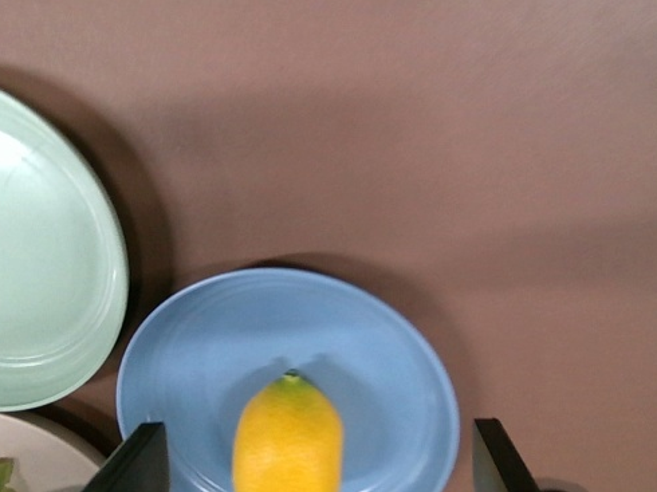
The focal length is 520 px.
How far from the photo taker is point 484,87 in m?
0.249

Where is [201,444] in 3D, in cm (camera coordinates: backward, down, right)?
(-32.9, 12.4, -7.9)

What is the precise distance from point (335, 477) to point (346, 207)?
0.476 feet

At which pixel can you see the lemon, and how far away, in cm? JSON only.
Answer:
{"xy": [287, 455], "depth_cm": 26.4}

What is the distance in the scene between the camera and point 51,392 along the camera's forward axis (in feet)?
1.031

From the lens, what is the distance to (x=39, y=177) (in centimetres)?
28.7

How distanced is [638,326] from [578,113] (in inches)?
4.89

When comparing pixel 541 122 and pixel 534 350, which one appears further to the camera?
pixel 534 350

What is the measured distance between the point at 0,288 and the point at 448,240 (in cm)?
26.1

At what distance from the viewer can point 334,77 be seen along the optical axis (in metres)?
0.258

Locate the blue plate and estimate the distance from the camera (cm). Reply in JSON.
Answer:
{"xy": [366, 358], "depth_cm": 29.8}

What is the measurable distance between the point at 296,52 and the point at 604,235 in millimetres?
184

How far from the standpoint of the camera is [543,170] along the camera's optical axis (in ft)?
0.846

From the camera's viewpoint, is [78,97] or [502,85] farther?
[78,97]

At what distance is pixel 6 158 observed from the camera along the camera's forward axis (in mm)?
286

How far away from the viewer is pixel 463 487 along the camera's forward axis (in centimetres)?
32.9

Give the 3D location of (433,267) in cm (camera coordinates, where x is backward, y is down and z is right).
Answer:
(-28.3, 1.2, 5.8)

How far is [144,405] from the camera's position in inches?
12.47
